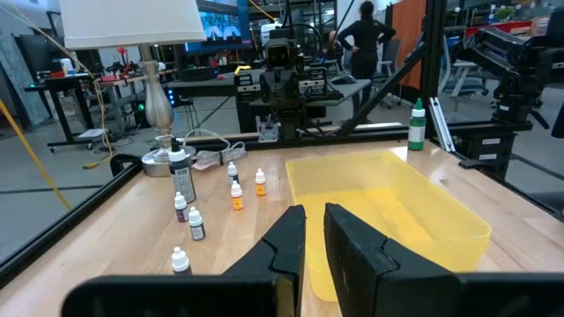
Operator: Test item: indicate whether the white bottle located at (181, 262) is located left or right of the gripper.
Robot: My answer: left.
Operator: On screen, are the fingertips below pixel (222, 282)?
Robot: No.
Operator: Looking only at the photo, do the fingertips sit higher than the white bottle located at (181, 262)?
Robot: Yes.
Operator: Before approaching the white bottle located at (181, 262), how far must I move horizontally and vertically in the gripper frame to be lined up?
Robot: You'd move 129 millimetres left and 164 millimetres down.
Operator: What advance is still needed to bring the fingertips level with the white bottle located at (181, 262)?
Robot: The white bottle located at (181, 262): 168 millimetres.
